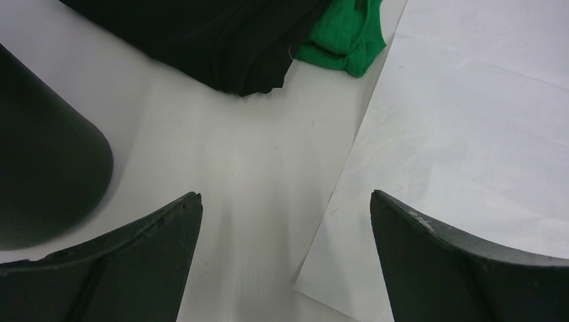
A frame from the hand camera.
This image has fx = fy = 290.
1. how far is the creased white paper sheet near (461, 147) off the gripper centerline, left or right?
A: 0.137 meters right B: 0.137 meters left
A
2. How far ahead along the tool axis is the creased white paper sheet from the TCP?
A: 0.047 meters B: 0.071 meters
B
